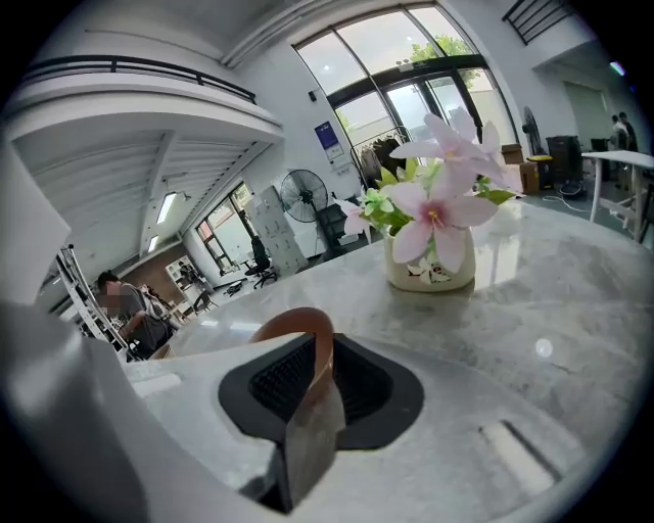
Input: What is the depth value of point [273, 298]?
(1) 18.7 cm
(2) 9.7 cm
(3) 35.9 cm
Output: (3) 35.9 cm
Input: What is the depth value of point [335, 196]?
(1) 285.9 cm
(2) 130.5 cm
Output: (1) 285.9 cm
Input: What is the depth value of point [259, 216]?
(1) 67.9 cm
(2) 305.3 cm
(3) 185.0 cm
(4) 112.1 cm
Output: (2) 305.3 cm
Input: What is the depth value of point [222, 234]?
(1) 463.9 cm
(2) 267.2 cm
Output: (1) 463.9 cm
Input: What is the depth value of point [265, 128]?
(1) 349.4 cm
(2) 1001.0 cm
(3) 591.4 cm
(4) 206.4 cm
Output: (4) 206.4 cm
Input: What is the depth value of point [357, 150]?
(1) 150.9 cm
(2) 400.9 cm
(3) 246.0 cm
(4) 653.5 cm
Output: (3) 246.0 cm
